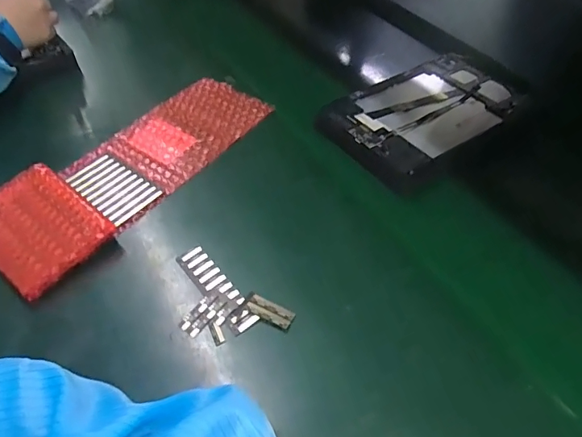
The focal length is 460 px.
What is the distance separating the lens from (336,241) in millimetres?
423

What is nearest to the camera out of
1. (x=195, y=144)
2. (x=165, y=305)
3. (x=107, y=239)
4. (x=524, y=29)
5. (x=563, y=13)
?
(x=165, y=305)

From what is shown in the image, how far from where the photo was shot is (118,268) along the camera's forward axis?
0.42 meters

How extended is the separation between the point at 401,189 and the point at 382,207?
3.2 cm

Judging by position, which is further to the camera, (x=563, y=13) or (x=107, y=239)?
(x=563, y=13)

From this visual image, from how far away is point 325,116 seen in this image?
53.8cm

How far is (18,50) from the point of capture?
0.58m

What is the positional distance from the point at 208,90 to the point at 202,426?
1.469ft

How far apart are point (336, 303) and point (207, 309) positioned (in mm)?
110

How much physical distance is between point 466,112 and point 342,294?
29.4 centimetres

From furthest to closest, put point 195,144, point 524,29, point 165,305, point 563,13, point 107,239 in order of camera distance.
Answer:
point 524,29
point 563,13
point 195,144
point 107,239
point 165,305

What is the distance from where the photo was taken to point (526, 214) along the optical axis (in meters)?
1.05

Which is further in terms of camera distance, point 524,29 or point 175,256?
point 524,29

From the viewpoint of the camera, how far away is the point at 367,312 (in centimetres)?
39.5

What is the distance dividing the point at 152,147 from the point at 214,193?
10.8 cm

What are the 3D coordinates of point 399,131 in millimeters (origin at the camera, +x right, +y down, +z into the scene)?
(122, -98, 517)

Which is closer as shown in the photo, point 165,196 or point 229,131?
point 165,196

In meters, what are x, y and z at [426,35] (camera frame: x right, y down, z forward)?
(0.347, -0.466, 1.168)

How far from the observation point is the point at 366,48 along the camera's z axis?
3.903 ft

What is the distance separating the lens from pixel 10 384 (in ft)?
0.87

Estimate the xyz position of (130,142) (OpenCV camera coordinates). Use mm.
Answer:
(-183, -87, 520)

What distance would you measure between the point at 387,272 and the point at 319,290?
6.9 cm

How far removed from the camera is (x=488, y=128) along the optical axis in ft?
1.74
